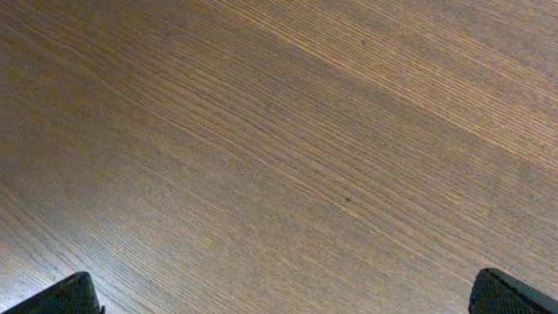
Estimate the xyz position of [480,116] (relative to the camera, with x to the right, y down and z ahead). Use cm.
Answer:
(15.7, -3.2, 30.1)

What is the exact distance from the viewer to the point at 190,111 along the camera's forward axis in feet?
1.12

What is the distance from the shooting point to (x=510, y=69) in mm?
298

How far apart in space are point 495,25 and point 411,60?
0.231 ft

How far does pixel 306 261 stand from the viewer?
31.8cm

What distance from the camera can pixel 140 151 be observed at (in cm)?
34.7

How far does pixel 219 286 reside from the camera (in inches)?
12.95

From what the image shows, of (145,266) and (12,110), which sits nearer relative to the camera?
(145,266)

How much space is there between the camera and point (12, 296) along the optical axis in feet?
1.18

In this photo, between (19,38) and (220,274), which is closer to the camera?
(220,274)

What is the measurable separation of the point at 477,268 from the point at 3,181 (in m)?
0.42

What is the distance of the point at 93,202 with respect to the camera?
0.35m

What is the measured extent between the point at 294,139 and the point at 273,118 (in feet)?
0.08

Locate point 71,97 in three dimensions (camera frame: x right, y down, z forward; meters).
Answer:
(-0.189, -0.055, 0.360)

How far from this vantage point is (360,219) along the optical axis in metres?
0.31

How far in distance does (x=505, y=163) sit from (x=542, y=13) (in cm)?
12.1

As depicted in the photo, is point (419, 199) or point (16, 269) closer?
point (419, 199)

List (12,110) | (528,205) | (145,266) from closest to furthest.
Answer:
(528,205) < (145,266) < (12,110)

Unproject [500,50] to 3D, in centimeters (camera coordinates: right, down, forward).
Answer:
(17.4, -8.4, 30.0)

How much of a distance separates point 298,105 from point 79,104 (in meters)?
0.20

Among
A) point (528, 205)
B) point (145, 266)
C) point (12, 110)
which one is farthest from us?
point (12, 110)

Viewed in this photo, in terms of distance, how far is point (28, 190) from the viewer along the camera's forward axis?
0.36 meters

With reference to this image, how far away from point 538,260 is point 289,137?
0.697 feet
